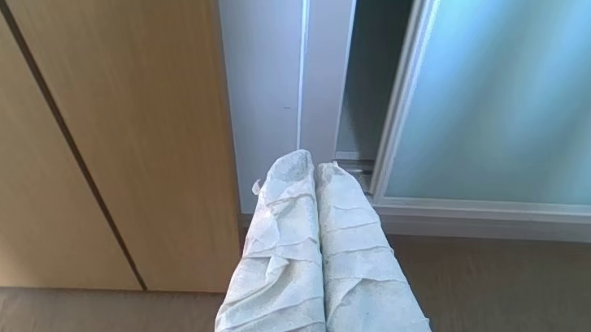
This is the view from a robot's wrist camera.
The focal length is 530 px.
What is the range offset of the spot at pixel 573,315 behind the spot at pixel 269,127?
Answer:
About 0.169 metres
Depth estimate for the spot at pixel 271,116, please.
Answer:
About 0.651 metres
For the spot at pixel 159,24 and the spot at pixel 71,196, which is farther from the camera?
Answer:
The spot at pixel 71,196
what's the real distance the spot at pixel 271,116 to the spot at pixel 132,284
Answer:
About 0.333 metres
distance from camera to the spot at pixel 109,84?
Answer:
About 0.441 metres
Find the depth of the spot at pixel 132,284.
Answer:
About 0.758 metres
